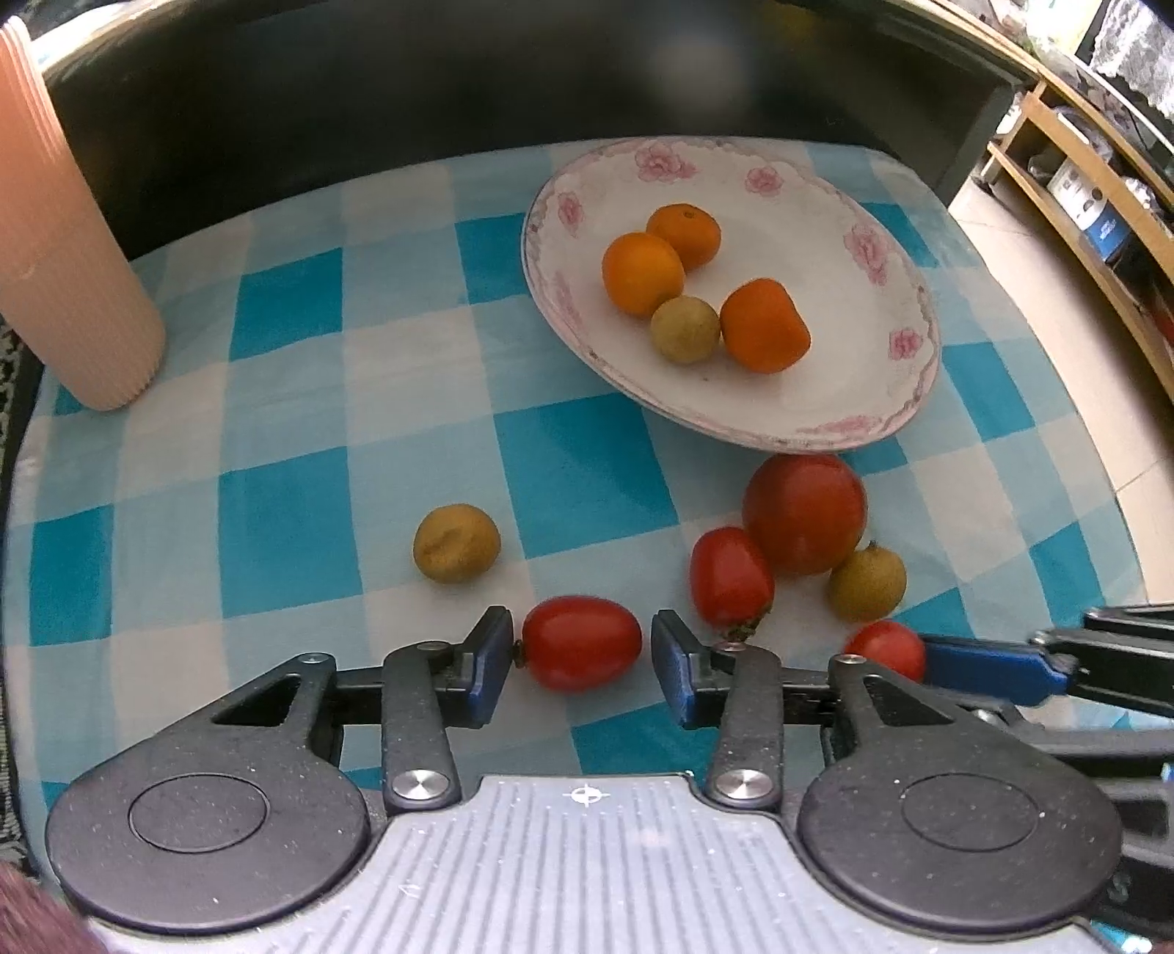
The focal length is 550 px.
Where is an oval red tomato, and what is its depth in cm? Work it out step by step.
Position in the image: (582, 643)
Endpoints: (579, 595), (586, 690)
Size in the image = sqrt((586 - 579)**2 + (690 - 595)**2) = 95 px
Physical size ~ 2.7 cm
Depth = focal length * physical size / size in the image = 550 * 2.7 / 95 = 15.6 cm
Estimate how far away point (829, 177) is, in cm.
28.3
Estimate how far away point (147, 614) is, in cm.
15.4
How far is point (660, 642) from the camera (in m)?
0.132
